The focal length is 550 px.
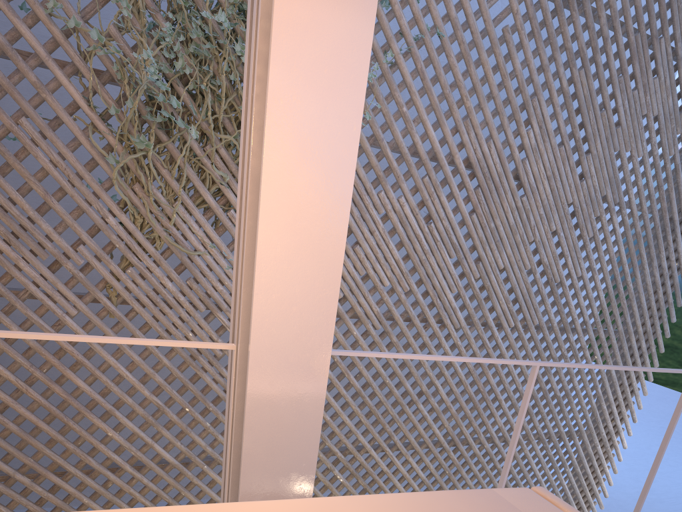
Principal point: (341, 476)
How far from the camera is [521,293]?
3221 mm

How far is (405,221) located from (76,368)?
65.8 inches

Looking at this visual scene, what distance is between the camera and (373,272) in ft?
8.88

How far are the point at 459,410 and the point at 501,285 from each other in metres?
0.77

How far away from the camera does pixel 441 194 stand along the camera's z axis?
2.70 metres

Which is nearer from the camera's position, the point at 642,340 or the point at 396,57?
the point at 396,57

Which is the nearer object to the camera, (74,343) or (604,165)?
(74,343)

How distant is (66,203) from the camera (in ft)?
10.5

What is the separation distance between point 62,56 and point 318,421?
10.4 feet

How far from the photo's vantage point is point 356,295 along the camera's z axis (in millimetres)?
2717

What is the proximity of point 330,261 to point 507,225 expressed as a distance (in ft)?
8.05

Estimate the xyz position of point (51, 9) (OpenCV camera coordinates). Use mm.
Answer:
(-926, -1495, 1754)

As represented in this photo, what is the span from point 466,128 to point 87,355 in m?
2.05

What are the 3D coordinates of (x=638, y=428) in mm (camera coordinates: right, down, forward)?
(4451, -721, 8201)

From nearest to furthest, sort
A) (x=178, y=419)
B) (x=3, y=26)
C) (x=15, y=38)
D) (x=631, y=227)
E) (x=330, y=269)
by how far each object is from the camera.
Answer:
(x=330, y=269)
(x=15, y=38)
(x=178, y=419)
(x=3, y=26)
(x=631, y=227)

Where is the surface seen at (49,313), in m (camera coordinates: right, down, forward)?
(-1.81, -1.01, 3.40)

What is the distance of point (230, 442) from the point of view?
109 centimetres

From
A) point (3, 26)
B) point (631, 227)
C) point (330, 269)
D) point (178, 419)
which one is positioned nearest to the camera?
point (330, 269)

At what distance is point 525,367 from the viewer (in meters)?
3.50

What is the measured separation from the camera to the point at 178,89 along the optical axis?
2.02 meters

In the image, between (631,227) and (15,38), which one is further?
(631,227)

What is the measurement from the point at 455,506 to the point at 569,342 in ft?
10.6

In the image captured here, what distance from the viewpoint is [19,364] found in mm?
2205
